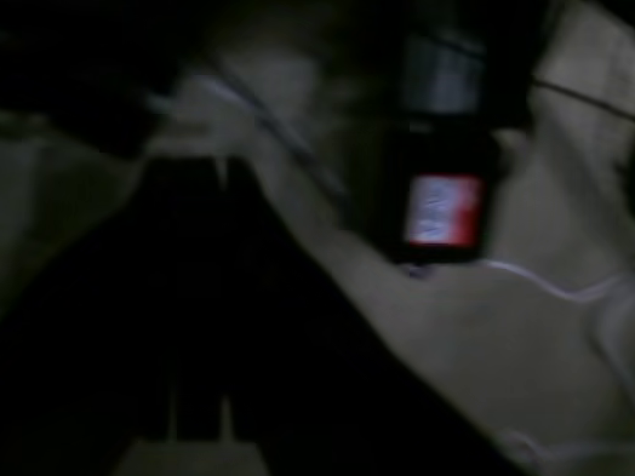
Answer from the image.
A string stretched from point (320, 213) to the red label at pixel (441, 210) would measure 146 mm.
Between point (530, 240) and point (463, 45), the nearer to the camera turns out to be point (463, 45).
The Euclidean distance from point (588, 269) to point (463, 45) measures 370 mm.
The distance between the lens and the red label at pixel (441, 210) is 638 mm.
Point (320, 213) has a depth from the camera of 735 mm.
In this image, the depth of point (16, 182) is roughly 630 mm.
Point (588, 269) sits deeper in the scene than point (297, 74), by 200 mm.
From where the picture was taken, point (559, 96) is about 704 mm away.
